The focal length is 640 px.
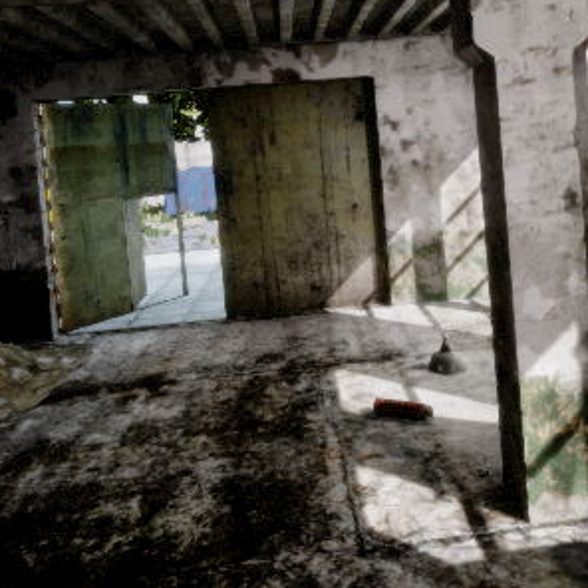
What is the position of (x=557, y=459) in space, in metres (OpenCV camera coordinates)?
(1.87, 1.12, 4.72)

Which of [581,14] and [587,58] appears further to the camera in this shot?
[587,58]

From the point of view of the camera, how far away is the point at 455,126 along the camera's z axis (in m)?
10.2

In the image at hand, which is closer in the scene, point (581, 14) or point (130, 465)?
point (581, 14)

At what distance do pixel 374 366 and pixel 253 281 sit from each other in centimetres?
350

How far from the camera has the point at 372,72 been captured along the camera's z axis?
9.99m

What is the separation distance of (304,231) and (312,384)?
145 inches

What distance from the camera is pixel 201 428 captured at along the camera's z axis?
23.1 feet

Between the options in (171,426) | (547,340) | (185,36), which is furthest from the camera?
(185,36)

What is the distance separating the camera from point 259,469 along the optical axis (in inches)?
238

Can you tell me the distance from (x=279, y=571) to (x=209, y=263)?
13.3m

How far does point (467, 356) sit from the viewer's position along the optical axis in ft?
26.9

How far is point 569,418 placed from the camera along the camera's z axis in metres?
4.66

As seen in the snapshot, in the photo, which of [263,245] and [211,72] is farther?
[263,245]

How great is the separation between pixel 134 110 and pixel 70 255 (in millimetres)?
2909

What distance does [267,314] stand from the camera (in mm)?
11126

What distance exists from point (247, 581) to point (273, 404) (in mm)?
2858

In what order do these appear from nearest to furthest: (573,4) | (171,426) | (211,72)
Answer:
(573,4), (171,426), (211,72)

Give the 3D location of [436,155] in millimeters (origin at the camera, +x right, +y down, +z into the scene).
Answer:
(2395, -2343, 10322)

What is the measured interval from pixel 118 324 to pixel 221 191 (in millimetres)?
3179

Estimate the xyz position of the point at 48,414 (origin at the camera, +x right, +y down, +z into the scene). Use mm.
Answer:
(-2760, 1261, 7868)

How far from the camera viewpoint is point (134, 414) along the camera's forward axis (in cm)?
759

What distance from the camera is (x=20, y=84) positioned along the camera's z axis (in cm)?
1000
